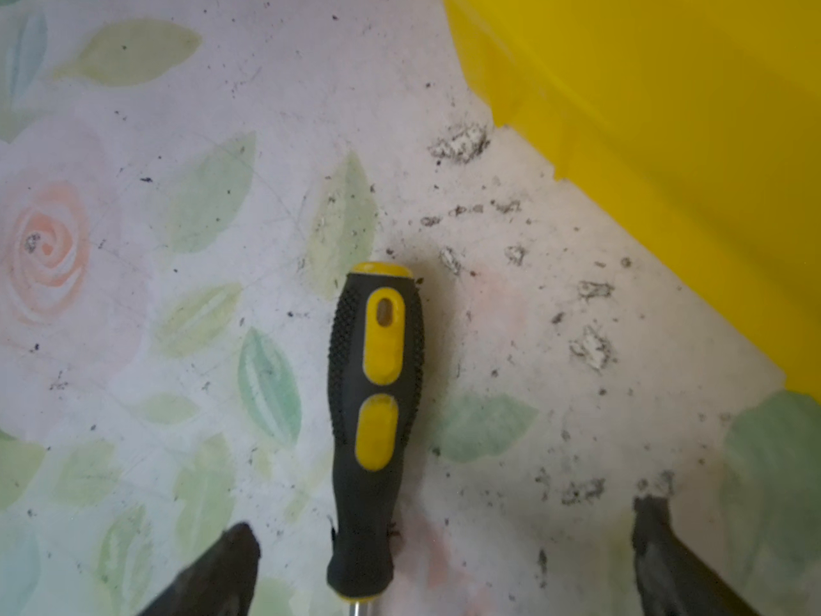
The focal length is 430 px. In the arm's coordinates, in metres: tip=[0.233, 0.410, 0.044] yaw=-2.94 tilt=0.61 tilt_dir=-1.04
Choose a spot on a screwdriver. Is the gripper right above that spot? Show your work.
Screwdriver: at (375, 401)
Where the gripper would land: (464, 496)
Gap right in the picture ≈ -0.020 m
Gap up in the picture ≈ 0.027 m
Picture right, in the arm's axes = (cos(yaw), sin(yaw)) = (cos(-2.94), sin(-2.94)) = (-0.980, -0.200)
Picture up, in the arm's axes = (-sin(yaw), cos(yaw)) = (0.200, -0.980)
Move = gap right × picture right + gap up × picture up = -0.020 × (-0.980, -0.200) + 0.027 × (0.200, -0.980) = (0.025, -0.022) m
New position = tip + move = (0.233, 0.410) + (0.025, -0.022) = (0.258, 0.388) m
Length of the move = √(0.025² + (-0.022)²) = 0.033 m
Lined up (within 0.02 m)? 0.033 ≥ 0.02, so no
